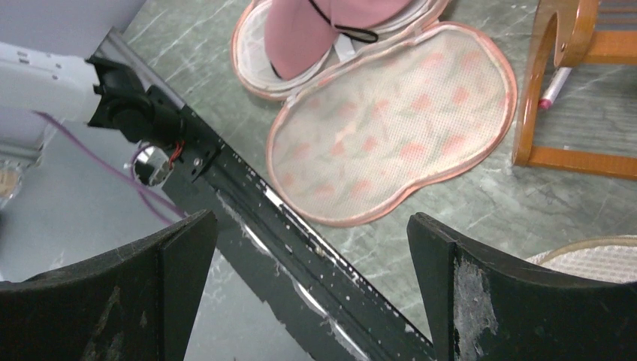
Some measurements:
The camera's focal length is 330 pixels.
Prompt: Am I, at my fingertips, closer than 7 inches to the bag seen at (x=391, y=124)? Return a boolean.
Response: False

